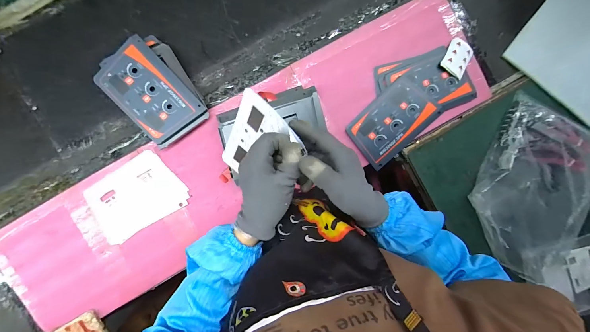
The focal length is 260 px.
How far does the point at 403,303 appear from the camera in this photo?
9.03 inches

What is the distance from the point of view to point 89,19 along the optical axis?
0.557 m

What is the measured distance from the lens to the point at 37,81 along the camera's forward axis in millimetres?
557

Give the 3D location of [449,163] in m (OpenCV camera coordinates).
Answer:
(0.371, -0.005, 0.623)

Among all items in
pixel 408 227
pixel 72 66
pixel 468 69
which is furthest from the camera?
pixel 468 69

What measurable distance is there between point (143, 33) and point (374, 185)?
0.873m

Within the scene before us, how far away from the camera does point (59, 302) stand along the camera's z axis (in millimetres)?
587

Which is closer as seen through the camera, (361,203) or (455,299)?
(455,299)

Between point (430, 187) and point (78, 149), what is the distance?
2.644ft

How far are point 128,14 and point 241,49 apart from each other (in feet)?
0.839

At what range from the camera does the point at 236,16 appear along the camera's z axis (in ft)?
1.888

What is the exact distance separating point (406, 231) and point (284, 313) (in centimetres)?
19.2

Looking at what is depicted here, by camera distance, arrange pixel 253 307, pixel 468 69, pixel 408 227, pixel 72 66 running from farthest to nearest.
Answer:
pixel 468 69 > pixel 72 66 > pixel 408 227 > pixel 253 307

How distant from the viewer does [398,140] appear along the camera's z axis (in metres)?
0.587

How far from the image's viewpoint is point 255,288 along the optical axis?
0.276 meters

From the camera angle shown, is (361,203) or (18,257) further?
(18,257)

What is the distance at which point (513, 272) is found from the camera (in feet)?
2.096

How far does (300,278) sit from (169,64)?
50.5 cm

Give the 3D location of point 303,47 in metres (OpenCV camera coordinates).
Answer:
(0.020, -0.270, 0.588)

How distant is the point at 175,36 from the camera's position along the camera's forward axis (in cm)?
56.7

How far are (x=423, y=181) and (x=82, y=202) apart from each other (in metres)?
0.774

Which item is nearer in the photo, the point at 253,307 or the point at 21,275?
the point at 253,307

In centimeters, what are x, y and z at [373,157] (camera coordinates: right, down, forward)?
(18.3, -2.0, 59.8)
